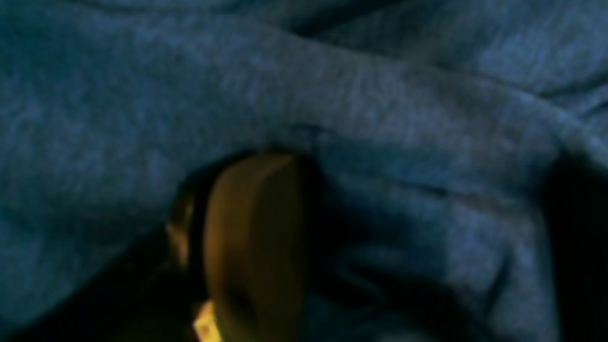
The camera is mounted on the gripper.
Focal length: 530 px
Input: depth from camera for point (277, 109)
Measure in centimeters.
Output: ~9.8 cm.
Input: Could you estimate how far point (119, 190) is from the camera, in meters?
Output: ~0.108 m.
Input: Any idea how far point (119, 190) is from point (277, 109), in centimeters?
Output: ~3.4 cm.
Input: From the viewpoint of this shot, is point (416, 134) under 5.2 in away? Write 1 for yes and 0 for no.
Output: 1
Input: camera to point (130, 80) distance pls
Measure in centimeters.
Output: ~10.6 cm.
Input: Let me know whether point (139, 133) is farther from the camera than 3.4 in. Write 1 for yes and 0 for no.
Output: 1
